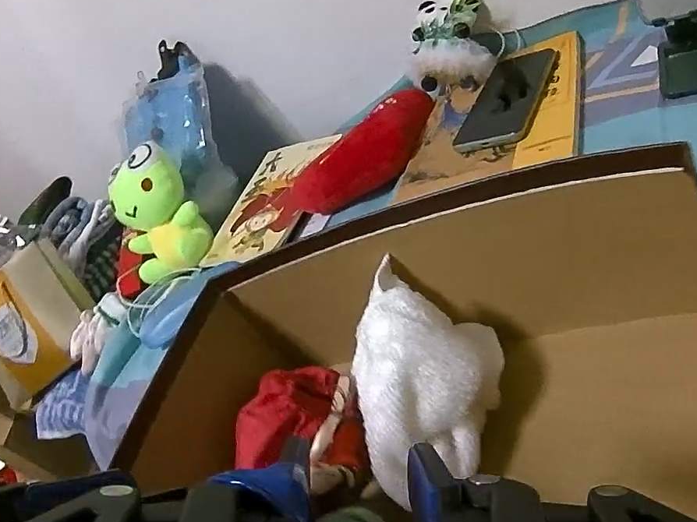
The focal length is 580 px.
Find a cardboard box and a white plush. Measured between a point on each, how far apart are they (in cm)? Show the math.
Cardboard box: pixel (22, 314), depth ≈ 73.4 cm
White plush: pixel (425, 370), depth ≈ 27.8 cm
Gap across the image ≈ 52.2 cm
Depth gap = 73.4 - 27.8 = 45.6 cm
Distance = √(gap across the image² + depth gap²) = √(52.2² + 45.6²) = 69.3 cm
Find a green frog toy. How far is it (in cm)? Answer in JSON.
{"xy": [148, 191], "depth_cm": 67.2}
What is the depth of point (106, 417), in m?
0.625
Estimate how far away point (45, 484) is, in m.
0.213
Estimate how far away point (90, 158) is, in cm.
106.1
